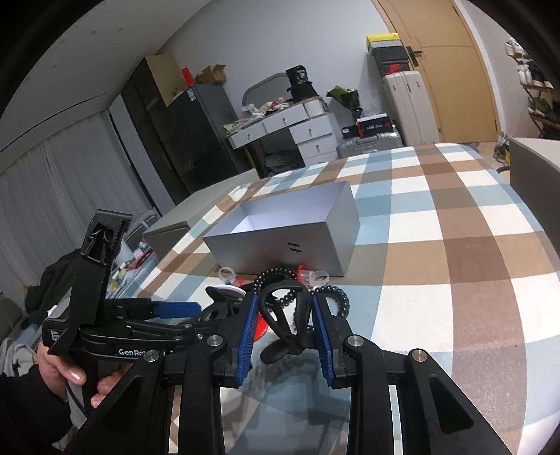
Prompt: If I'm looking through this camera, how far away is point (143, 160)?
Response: I'd estimate 2452 mm.

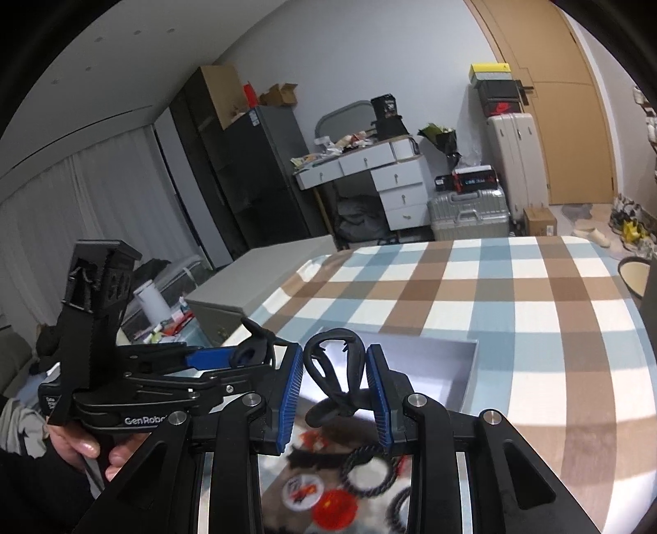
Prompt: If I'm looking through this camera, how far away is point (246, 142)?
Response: I'd estimate 1842 mm.

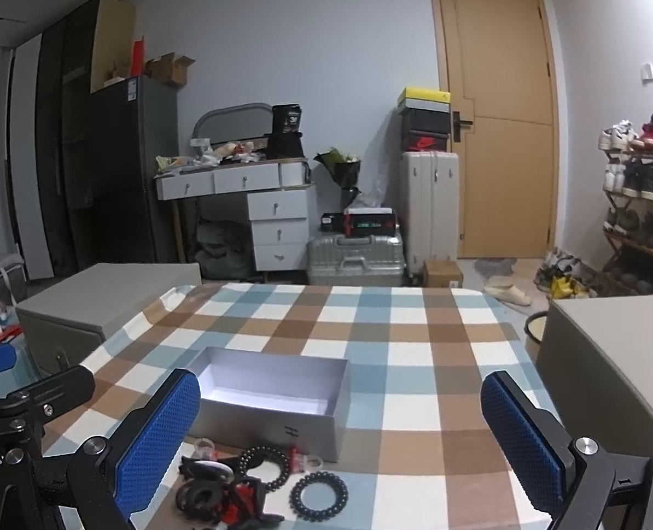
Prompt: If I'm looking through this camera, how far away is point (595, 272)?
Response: I'd estimate 1591 mm.

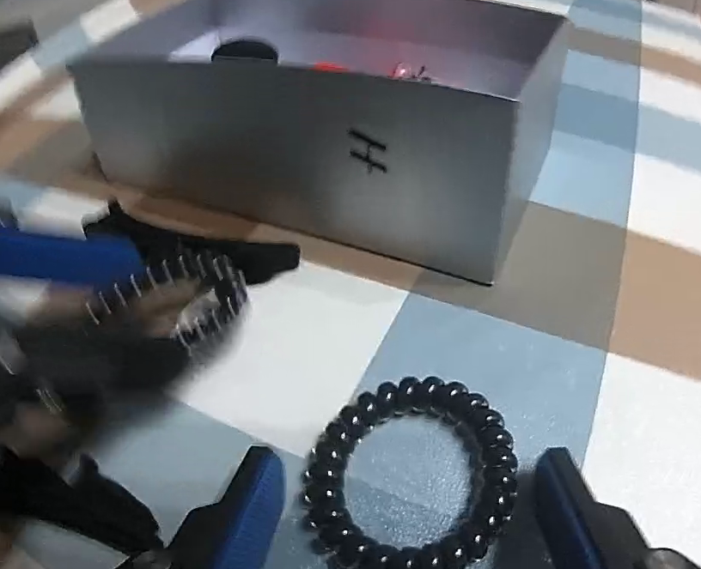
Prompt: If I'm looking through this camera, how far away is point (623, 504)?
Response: I'd estimate 109 mm.

